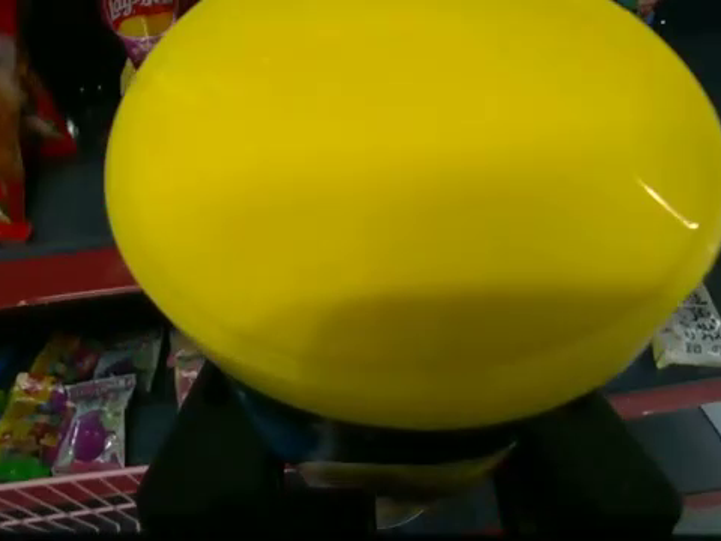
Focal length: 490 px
How far is point [122, 448] to point [81, 202]? Measure in inches. Number only. Answer: 16.0
Quick one: depth of point [122, 448]? Measure in inches. Number only. Answer: 27.0
how far away is point [107, 341] from the camera in this shot
Measure in inches. Number only. Answer: 32.7
Depth estimate for point [116, 81], please. Measure in inches. Number only. Answer: 23.3
How far does the camera sit from point [75, 409]? Measure in inches. Number only. Answer: 28.4
Could you work out the distance between point [116, 81] and point [105, 259]? Measure in inches. Number only. Answer: 12.1
